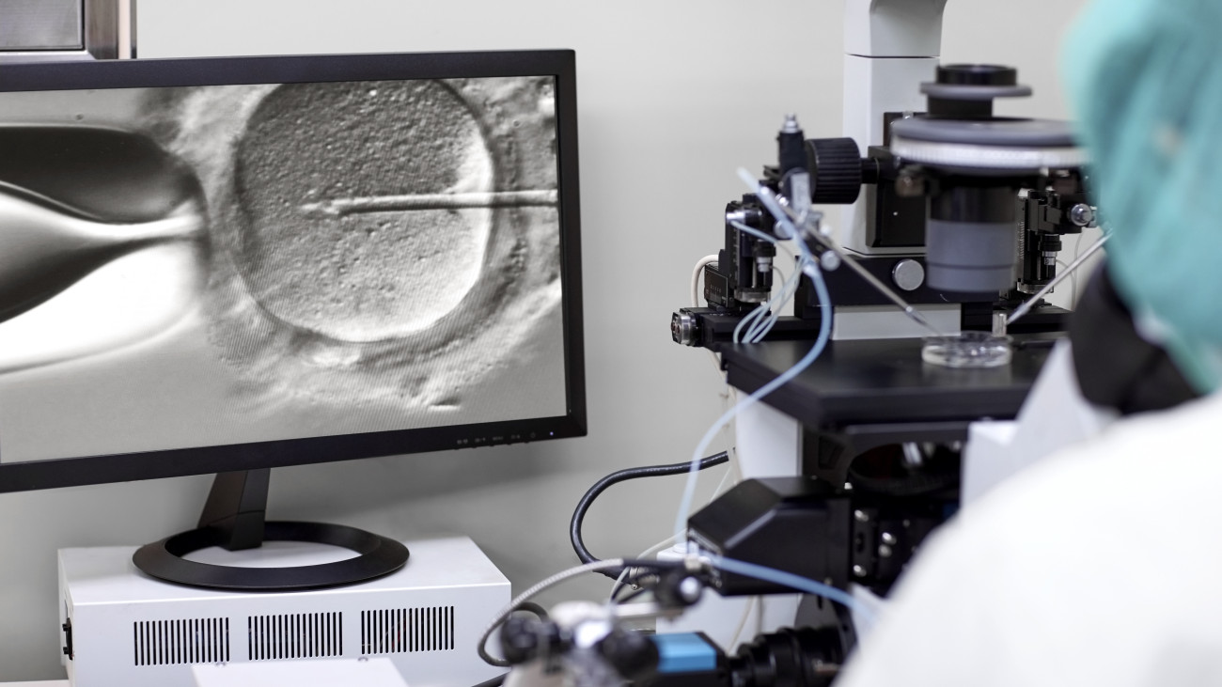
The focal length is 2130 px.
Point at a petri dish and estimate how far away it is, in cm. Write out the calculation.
Position in the image: (968, 350)
Edge pixels: (920, 352), (1010, 350)
Span in the image = √((1010 - 920)² + (352 - 350)²) = 90 px
True span ≈ 5.9 cm
Depth = focal length × true span / span in the image = 2130 × 5.9 / 90 = 139.6 cm
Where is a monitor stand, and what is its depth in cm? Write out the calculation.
Position in the image: (249, 532)
Edge pixels: (142, 547), (406, 554)
Span in the image = √((406 - 142)² + (554 - 547)²) = 264 px
True span ≈ 20.8 cm
Depth = focal length × true span / span in the image = 2130 × 20.8 / 264 = 167.8 cm
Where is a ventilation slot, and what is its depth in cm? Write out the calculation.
Position in the image: (181, 641)
Edge pixels: (133, 643), (227, 639)
Span in the image = √((227 - 133)² + (643 - 639)²) = 94 px
True span ≈ 7.0 cm
Depth = focal length × true span / span in the image = 2130 × 7.0 / 94 = 158.6 cm
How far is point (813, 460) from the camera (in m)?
1.455
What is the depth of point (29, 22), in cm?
164.6
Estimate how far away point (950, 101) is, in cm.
132.4
